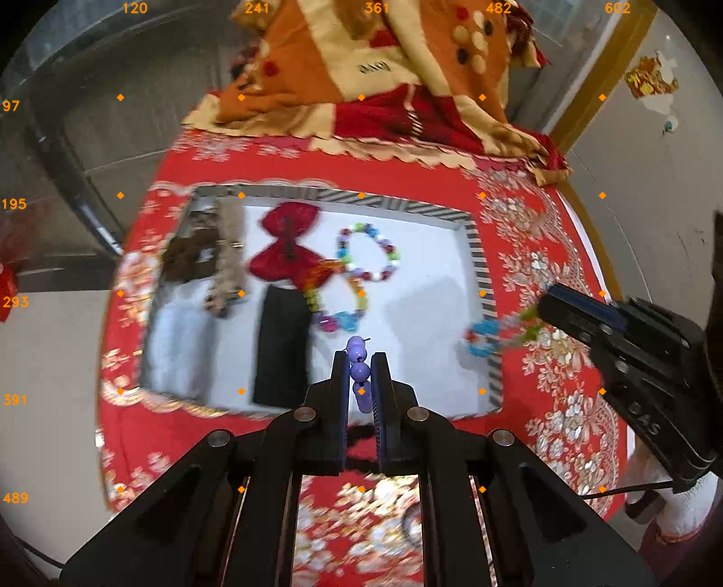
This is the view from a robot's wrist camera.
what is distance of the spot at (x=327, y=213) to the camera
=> 313 millimetres or so.
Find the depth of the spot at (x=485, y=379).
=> I'd say 248 millimetres.
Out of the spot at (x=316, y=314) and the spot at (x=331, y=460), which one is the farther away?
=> The farther one is the spot at (x=316, y=314).
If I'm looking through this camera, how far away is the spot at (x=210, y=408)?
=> 212 millimetres or so.
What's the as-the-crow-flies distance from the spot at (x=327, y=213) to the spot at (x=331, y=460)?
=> Best guess: 286 millimetres.
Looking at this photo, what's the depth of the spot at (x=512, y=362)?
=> It's 282 millimetres away.
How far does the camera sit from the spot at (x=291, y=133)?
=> 366 millimetres.
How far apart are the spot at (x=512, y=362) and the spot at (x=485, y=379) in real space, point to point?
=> 63 millimetres
